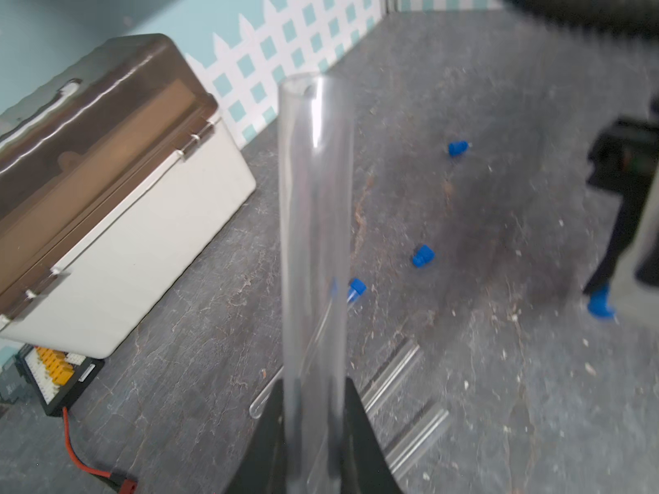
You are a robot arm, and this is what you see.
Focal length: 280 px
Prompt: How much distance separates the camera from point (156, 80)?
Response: 10.9 inches.

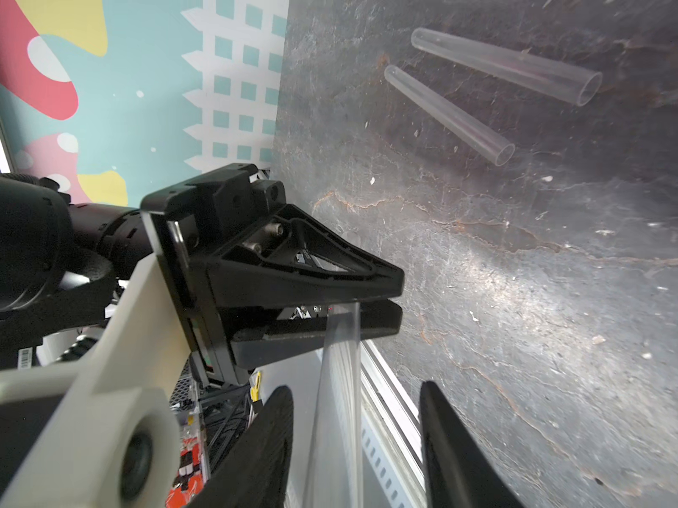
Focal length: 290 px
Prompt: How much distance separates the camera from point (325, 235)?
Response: 6.1 inches.

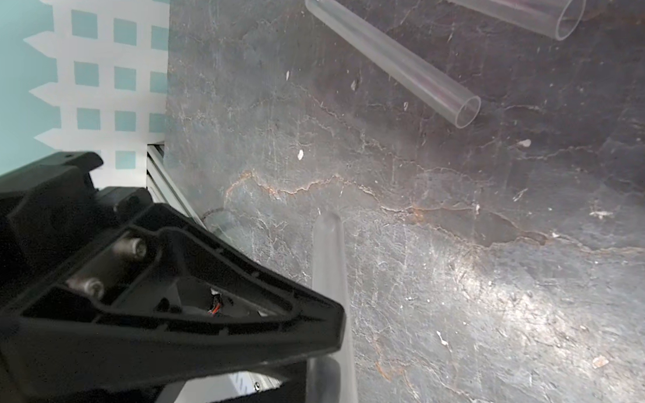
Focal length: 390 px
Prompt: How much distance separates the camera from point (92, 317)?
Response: 4.1 inches.

